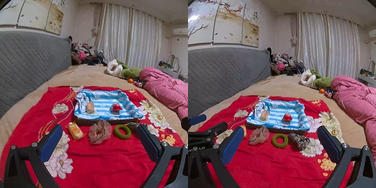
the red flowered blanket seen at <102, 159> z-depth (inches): 9
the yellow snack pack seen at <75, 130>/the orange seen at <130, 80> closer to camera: yellow snack pack
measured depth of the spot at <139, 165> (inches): 8
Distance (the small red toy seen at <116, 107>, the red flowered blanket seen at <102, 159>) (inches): 11
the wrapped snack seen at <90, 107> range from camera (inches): 18
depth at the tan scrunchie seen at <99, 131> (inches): 13
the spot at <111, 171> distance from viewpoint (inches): 8
